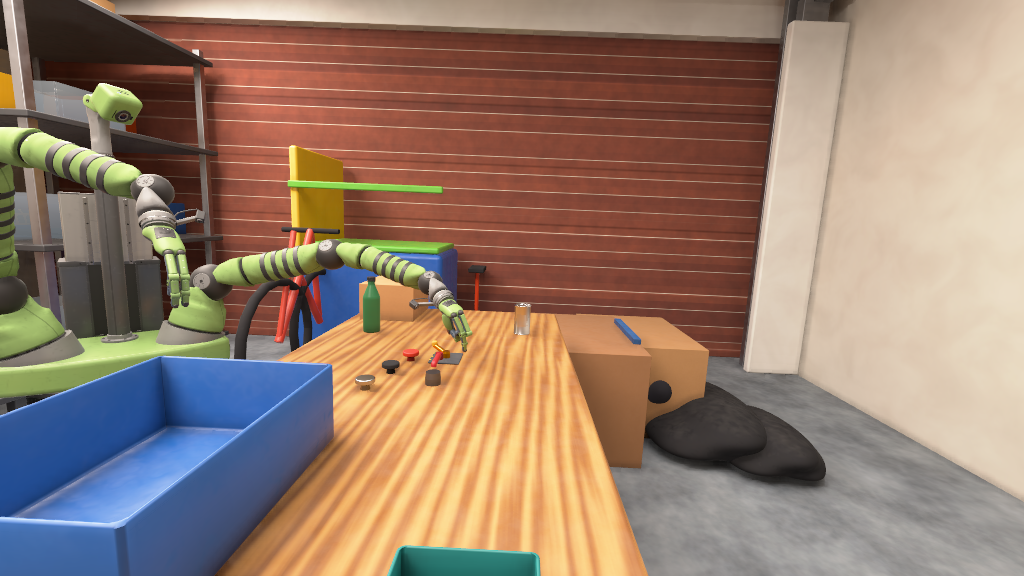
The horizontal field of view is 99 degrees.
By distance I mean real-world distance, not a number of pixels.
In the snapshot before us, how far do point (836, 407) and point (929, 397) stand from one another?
0.600 meters

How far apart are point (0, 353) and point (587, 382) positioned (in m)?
2.009

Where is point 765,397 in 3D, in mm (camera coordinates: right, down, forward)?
(1899, 820, 3270)

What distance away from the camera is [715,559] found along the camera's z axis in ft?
5.409

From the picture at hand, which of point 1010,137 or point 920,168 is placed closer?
point 1010,137

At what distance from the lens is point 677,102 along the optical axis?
389.8 centimetres

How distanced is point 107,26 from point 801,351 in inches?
230.34

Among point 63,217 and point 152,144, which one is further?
point 152,144

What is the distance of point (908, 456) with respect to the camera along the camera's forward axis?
2.483 meters

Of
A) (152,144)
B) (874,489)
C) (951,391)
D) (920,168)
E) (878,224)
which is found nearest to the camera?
(874,489)

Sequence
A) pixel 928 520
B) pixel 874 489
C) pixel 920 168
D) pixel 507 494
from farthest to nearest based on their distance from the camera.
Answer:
1. pixel 920 168
2. pixel 874 489
3. pixel 928 520
4. pixel 507 494

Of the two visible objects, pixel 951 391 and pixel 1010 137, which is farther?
pixel 951 391

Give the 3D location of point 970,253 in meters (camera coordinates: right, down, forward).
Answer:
(2.518, -0.190, 2.398)

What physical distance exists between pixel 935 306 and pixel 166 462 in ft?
11.861

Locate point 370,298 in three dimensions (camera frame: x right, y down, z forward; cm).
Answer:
(-54.9, 4.1, 169.4)

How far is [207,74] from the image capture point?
155.40 inches

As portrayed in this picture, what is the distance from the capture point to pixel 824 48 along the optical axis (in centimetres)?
339.1

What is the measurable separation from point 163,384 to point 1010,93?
12.229ft

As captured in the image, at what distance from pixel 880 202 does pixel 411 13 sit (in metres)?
3.903

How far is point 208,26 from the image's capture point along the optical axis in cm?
388.5

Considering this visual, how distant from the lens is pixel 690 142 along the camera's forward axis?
394.8 centimetres

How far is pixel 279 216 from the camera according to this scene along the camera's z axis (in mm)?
4130

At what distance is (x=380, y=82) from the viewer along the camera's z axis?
3.926 m
